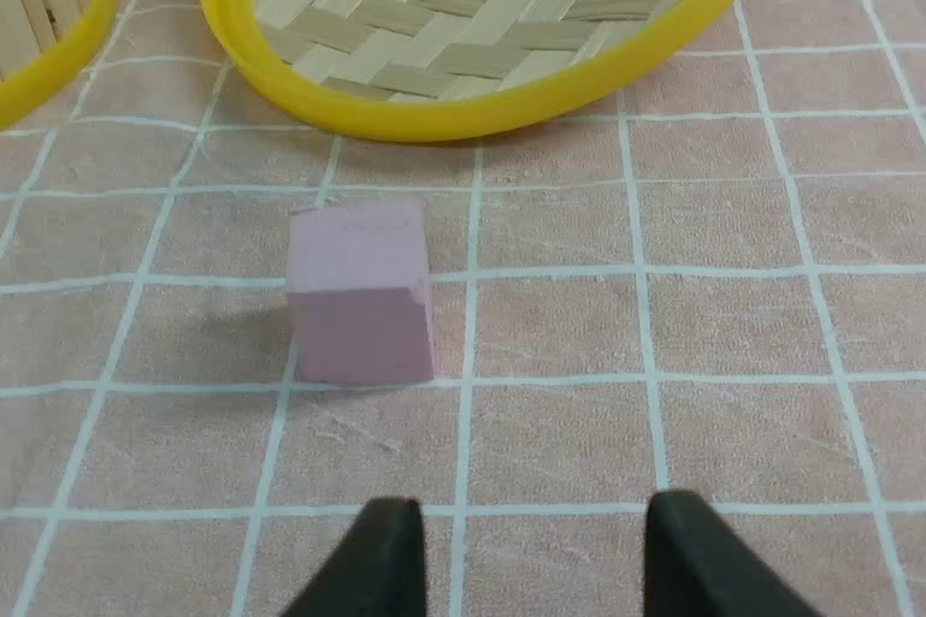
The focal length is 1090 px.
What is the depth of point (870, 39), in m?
0.397
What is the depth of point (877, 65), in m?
0.384
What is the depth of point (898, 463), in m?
0.258
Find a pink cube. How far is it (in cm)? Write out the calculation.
Pixel: (361, 292)
Endpoints: (354, 204), (364, 385)
Size in the image = sqrt((364 - 354)**2 + (385 - 204)**2) = 181 px
Physical size ~ 4.7 cm
Depth = focal length * physical size / size in the image = 1090 * 4.7 / 181 = 28.3 cm
